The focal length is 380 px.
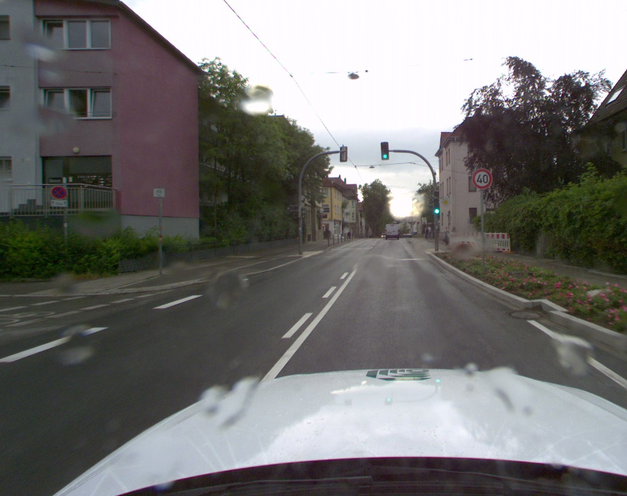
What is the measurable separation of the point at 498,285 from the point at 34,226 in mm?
14561

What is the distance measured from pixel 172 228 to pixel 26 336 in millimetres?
13668

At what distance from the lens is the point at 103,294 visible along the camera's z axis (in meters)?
11.5

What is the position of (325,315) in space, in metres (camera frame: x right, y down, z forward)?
(0.28, 1.15, 6.86)

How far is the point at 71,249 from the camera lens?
555 inches

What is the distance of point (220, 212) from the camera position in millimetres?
25331

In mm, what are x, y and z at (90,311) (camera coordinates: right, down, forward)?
(-4165, 1186, 8660)

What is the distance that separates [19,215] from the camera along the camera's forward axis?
15490 millimetres

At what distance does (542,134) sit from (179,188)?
63.7ft

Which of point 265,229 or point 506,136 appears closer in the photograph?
point 506,136

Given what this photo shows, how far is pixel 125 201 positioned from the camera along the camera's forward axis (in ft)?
55.7

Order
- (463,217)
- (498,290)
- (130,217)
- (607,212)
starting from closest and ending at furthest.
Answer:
(498,290) < (607,212) < (130,217) < (463,217)

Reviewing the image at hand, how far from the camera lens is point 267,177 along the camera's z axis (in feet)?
97.5

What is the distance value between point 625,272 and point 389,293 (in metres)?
6.79

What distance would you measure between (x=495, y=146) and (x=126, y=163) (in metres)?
18.0

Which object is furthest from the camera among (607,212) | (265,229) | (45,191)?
(265,229)

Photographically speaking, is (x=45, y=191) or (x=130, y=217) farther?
(x=130, y=217)

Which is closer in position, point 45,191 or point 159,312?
point 159,312

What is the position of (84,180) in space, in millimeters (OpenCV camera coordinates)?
(-7171, -2210, 14209)

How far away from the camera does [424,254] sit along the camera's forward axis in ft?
61.2

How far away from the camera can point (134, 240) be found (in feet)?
52.4

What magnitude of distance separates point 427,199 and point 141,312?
6081 centimetres

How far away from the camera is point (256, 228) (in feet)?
96.6
